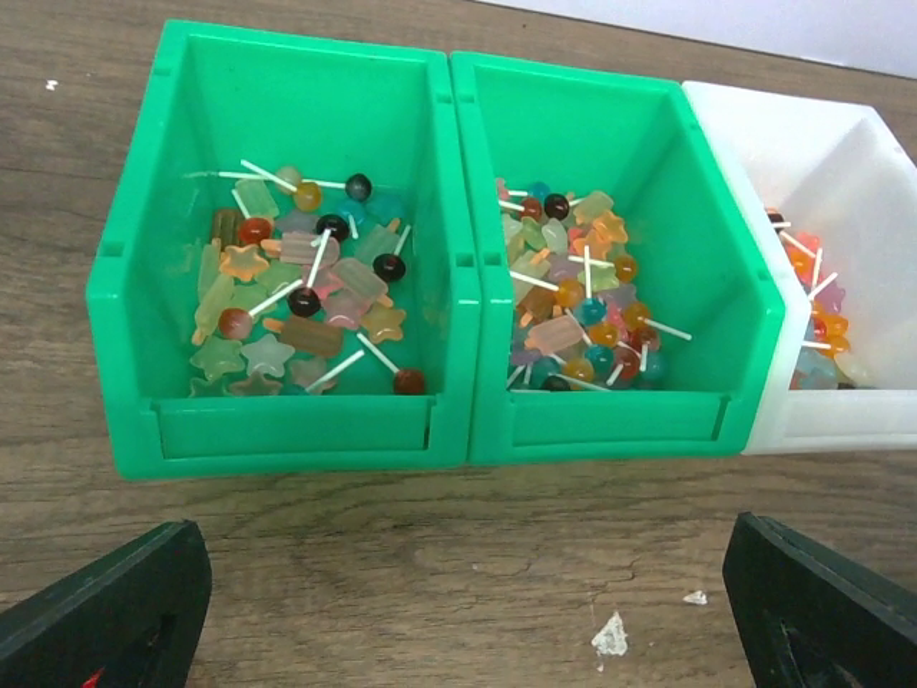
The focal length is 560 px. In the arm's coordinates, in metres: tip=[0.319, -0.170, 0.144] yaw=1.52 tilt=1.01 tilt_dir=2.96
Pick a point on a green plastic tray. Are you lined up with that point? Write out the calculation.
Green plastic tray: pixel (578, 129)
Going straight down, the gripper lands at: (394, 633)
Gap right in the image ≈ 0.075 m
Gap up in the image ≈ 0.228 m
Image right, in the arm's axes = (cos(yaw), sin(yaw)) = (cos(1.52), sin(1.52)) = (0.051, 0.999)
Image up, in the arm's axes = (-sin(yaw), cos(yaw)) = (-0.999, 0.051)
Move = gap right × image right + gap up × image up = 0.075 × (0.051, 0.999) + 0.228 × (-0.999, 0.051) = (-0.224, 0.087) m
New position = tip + move = (0.319, -0.170) + (-0.224, 0.087) = (0.095, -0.083) m
Distance to move = √((-0.224)² + 0.087²) = 0.240 m
Lined up (within 0.02 m)? 0.240 ≥ 0.02, so no
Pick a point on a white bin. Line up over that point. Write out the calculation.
White bin: pixel (823, 161)
Going straight down, the gripper lands at: (394, 633)
Gap right in the image ≈ 0.228 m
Gap up in the image ≈ 0.243 m
Image right, in the arm's axes = (cos(yaw), sin(yaw)) = (cos(1.52), sin(1.52)) = (0.051, 0.999)
Image up, in the arm's axes = (-sin(yaw), cos(yaw)) = (-0.999, 0.051)
Move = gap right × image right + gap up × image up = 0.228 × (0.051, 0.999) + 0.243 × (-0.999, 0.051) = (-0.231, 0.240) m
New position = tip + move = (0.319, -0.170) + (-0.231, 0.240) = (0.088, 0.070) m
Distance to move = √((-0.231)² + 0.240²) = 0.333 m
Lined up already (within 0.02 m)? 0.333 ≥ 0.02, so no
